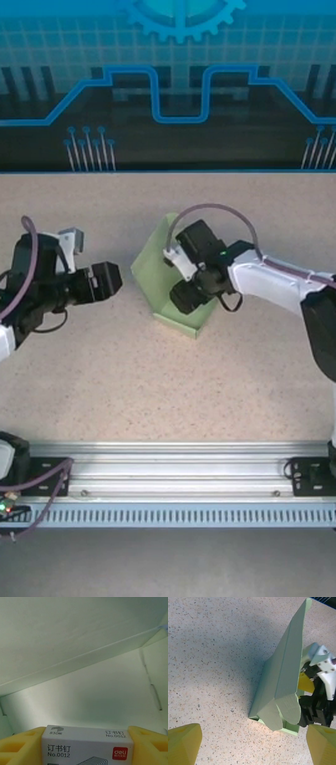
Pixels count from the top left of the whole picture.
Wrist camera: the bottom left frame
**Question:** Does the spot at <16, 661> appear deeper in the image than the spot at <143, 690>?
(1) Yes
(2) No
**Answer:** 2

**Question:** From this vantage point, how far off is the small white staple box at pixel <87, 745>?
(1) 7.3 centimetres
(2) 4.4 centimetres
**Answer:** 1

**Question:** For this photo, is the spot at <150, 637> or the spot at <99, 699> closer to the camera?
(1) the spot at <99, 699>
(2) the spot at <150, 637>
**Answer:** 2

